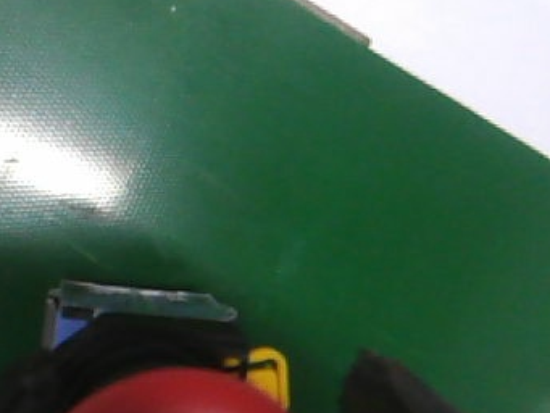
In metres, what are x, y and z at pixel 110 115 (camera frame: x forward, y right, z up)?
(0.162, -0.034, 0.019)

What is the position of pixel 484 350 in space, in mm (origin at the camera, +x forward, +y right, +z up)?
(207, 53, -37)

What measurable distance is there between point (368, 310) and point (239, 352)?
0.043 meters

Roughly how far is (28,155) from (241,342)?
59 mm

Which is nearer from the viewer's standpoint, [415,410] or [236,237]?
[415,410]

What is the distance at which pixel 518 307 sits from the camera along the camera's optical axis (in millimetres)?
210

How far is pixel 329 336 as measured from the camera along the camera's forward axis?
0.188 m

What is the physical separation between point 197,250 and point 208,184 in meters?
0.015

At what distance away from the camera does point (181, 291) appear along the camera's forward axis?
0.563 ft

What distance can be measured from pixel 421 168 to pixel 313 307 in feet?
0.140

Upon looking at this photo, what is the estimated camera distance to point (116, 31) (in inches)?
6.31

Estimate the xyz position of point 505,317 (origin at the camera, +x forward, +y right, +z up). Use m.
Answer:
(0.209, 0.059, -0.028)

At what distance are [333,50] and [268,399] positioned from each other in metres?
0.097

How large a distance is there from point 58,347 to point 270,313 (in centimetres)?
6.3

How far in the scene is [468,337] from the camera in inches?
8.06

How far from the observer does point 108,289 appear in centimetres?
16.2

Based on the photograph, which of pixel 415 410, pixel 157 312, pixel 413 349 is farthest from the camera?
pixel 413 349

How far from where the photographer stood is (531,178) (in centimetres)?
20.8

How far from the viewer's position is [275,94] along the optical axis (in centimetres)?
17.6

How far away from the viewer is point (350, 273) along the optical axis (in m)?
0.189

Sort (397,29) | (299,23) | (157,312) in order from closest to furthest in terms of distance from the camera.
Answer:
(157,312) < (299,23) < (397,29)

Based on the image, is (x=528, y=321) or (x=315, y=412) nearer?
(x=315, y=412)

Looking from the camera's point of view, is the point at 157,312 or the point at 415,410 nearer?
the point at 415,410
